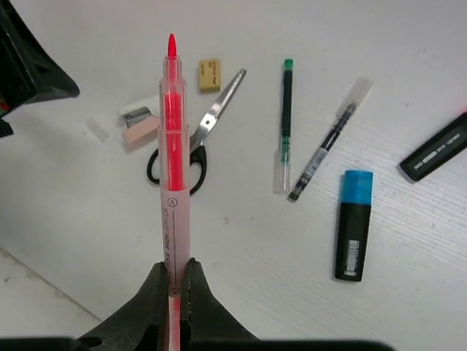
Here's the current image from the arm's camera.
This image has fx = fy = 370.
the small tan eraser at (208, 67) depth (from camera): 16 inches
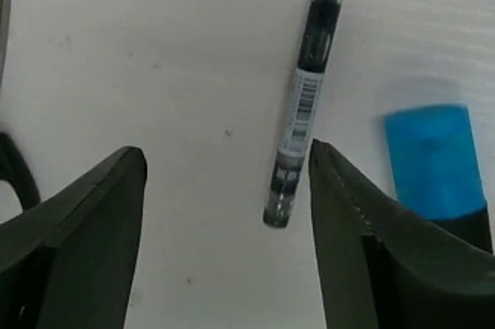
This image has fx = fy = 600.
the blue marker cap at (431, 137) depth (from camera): 7 inches
